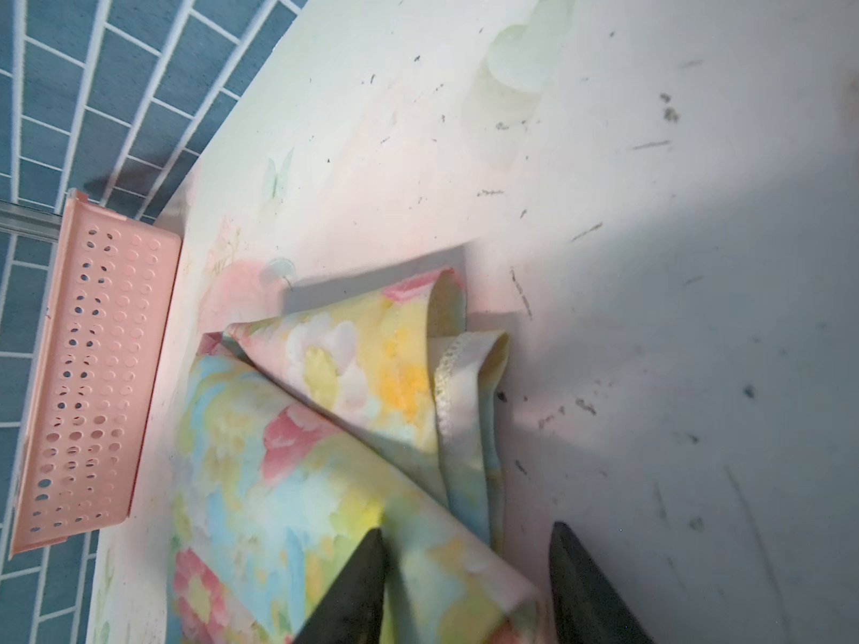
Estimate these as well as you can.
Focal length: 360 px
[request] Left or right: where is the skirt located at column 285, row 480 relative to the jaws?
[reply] left
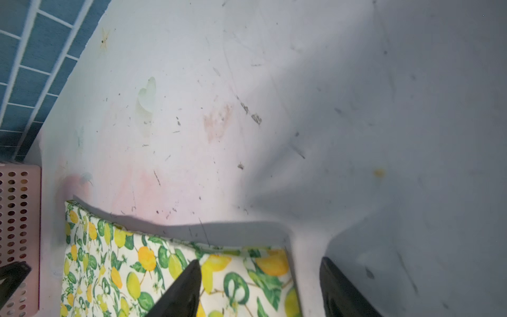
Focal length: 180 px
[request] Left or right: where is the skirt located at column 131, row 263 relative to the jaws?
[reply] left
